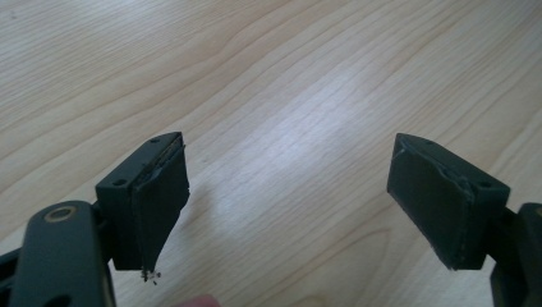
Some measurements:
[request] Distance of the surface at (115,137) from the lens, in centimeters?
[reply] 12.9cm
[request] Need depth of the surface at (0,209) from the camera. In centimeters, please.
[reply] 11.4cm
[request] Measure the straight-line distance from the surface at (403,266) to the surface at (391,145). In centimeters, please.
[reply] 5.5cm
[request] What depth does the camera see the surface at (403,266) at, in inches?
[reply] 4.5in
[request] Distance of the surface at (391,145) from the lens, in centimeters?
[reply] 13.6cm
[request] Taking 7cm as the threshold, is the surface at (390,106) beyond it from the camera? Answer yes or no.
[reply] yes
